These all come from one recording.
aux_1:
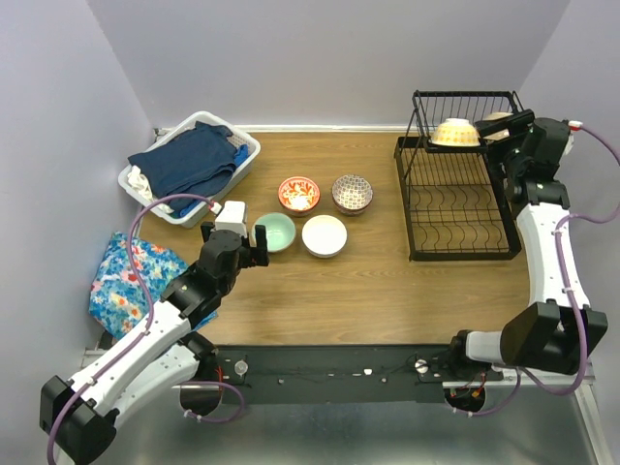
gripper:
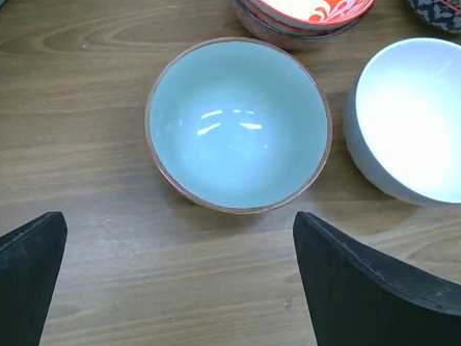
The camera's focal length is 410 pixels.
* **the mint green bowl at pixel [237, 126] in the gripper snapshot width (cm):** 11.8
